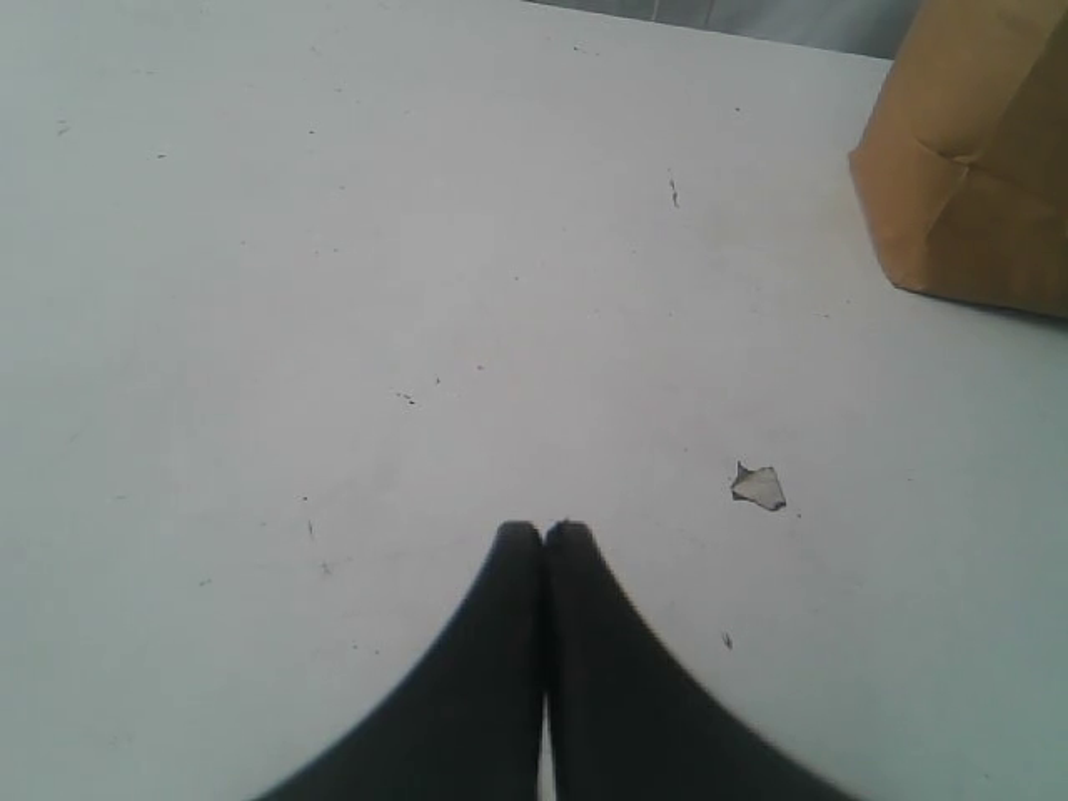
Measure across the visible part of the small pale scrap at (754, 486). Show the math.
True span ≈ 1.8 cm
Edge pixels: (733, 483), (781, 490)
Span in the image = √((781 - 733)² + (490 - 483)²) = 49 px
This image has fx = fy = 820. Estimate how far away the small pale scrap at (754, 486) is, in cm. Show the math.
Distance = focal length · true span / span in the image = 820 · 1.8 / 49 = 30.1 cm
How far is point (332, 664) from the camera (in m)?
0.233
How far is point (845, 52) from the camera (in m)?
0.675
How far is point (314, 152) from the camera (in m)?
0.435
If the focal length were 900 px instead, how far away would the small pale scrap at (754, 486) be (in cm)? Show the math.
Distance = focal length · true span / span in the image = 900 · 1.8 / 49 = 33.1 cm
